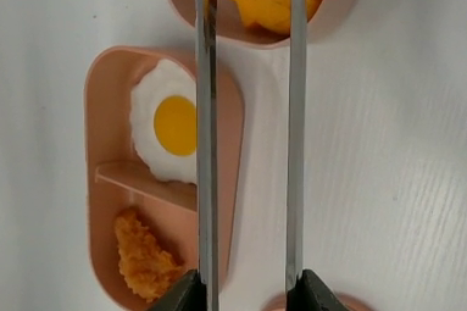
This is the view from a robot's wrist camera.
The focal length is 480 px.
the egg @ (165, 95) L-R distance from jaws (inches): left by 2.3
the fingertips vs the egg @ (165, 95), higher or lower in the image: lower
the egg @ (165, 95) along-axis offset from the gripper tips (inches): 7.2
